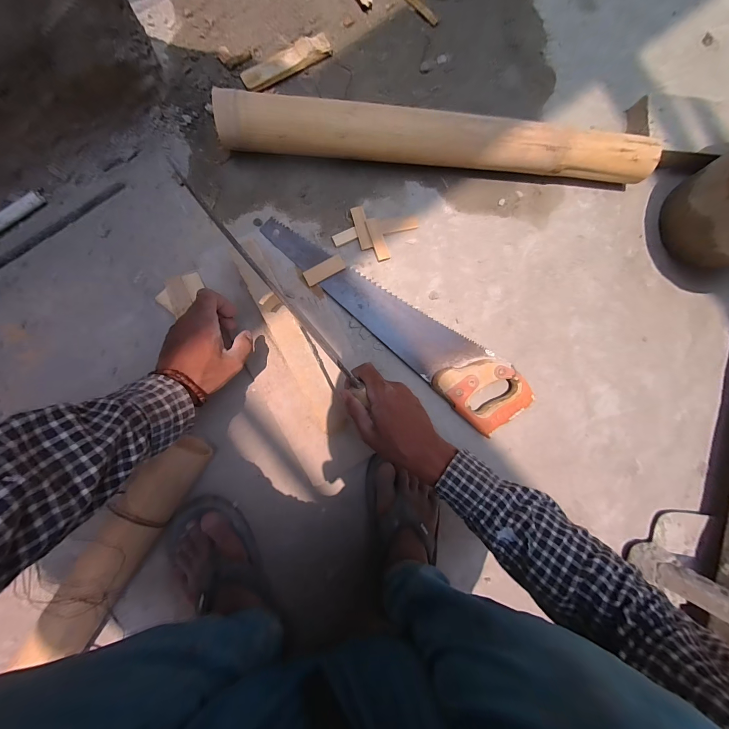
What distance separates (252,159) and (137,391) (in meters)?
0.399

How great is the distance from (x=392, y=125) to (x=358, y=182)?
0.092 meters

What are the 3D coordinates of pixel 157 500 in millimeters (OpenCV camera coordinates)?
(-270, 178, 425)

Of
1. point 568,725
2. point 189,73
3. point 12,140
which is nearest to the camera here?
point 568,725

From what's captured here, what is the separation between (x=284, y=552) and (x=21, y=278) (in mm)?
548

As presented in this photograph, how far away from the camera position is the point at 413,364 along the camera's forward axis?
53.2 cm

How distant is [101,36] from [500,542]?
676mm

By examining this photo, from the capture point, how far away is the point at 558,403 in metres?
0.570

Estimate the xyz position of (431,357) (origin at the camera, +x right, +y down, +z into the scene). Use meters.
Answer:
(0.109, -0.012, 0.534)

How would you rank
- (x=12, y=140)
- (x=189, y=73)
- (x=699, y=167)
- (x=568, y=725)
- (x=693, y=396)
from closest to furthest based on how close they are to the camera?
(x=568, y=725)
(x=12, y=140)
(x=189, y=73)
(x=699, y=167)
(x=693, y=396)

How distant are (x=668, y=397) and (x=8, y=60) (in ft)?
3.386

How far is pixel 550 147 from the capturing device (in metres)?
0.490

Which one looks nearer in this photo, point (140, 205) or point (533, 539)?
point (533, 539)

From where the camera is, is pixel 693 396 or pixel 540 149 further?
pixel 693 396

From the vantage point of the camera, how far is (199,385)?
1.138 ft

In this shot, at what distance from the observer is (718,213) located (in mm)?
516

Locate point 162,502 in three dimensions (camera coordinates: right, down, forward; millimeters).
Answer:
(-265, 182, 429)

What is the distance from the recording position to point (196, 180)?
48.1 cm

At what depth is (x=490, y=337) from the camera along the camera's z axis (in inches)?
21.72

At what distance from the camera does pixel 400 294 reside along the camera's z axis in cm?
53.7

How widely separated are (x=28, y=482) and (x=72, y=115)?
461mm

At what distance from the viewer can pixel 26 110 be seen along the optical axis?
37.0 cm

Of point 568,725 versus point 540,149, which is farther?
point 540,149
